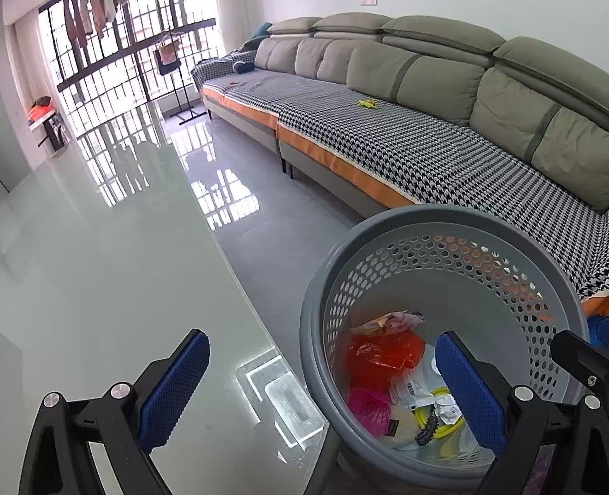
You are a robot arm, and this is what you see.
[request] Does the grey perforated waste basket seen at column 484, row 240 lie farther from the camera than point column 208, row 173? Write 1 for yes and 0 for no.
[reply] 0
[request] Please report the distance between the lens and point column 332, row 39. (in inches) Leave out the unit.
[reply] 62.9
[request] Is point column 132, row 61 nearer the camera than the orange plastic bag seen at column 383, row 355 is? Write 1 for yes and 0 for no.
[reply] 0
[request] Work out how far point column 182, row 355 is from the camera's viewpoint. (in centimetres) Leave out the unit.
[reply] 8.8
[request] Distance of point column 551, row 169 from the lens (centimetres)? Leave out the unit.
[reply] 69.7
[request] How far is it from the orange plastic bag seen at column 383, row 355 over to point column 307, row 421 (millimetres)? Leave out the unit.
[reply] 204
